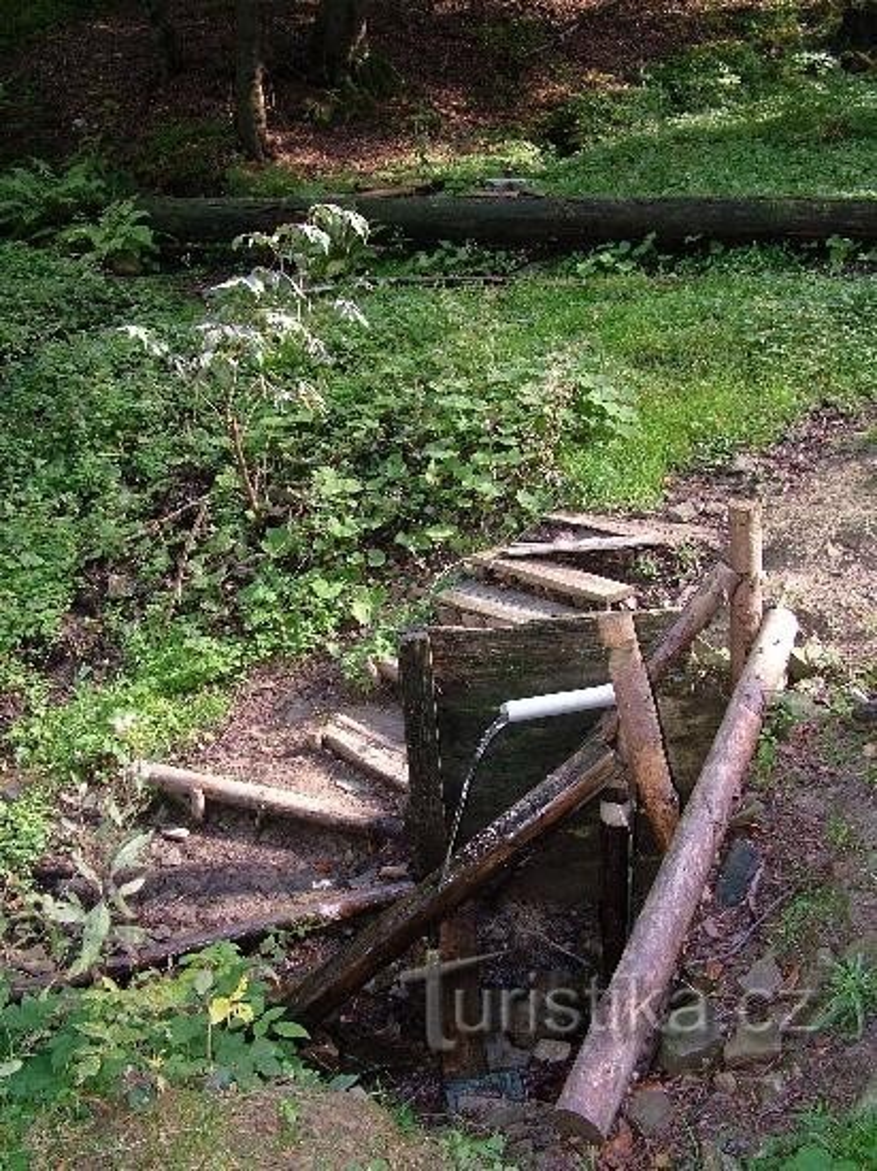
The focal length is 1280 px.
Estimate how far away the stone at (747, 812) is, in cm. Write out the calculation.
Edges: (732, 816), (761, 816)
Actual size ≈ 12.3 cm
Size in pixels = 761 − 732 = 29 px
Distance from the camera = focal length × actual size ÷ size in pixels = 1280 × 12.3 ÷ 29 = 542.9 cm
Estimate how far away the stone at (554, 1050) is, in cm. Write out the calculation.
Edges: (533, 1052), (571, 1052)
Actual size ≈ 18.2 cm
Size in pixels = 571 − 533 = 38 px
Distance from the camera = focal length × actual size ÷ size in pixels = 1280 × 18.2 ÷ 38 = 613.1 cm
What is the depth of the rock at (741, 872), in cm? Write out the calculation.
Edges: (748, 838), (724, 908)
Actual size ≈ 29.2 cm
Size in pixels = √((748 − 724)² + (908 − 838)²) = 74 px
Distance from the camera = focal length × actual size ÷ size in pixels = 1280 × 29.2 ÷ 74 = 505.1 cm
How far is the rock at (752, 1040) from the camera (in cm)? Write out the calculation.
Edges: (724, 1044), (782, 1044)
Actual size ≈ 19.3 cm
Size in pixels = 782 − 724 = 58 px
Distance from the camera = focal length × actual size ÷ size in pixels = 1280 × 19.3 ÷ 58 = 425.9 cm
